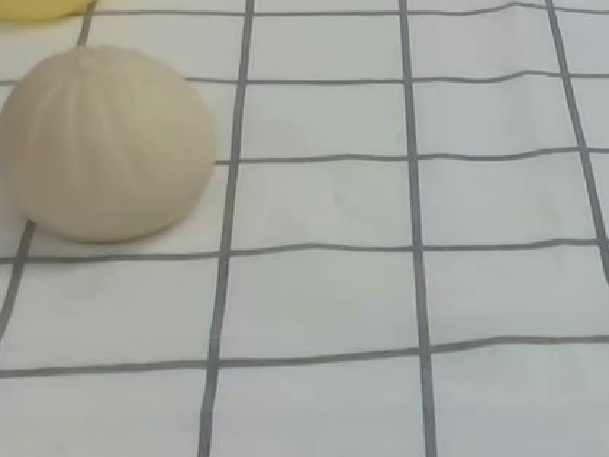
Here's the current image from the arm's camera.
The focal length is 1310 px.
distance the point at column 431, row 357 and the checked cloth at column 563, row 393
33 millimeters

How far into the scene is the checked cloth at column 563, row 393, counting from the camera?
293 millimeters

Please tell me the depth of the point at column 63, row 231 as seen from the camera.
344 millimeters

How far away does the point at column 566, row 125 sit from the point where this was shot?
379 millimeters

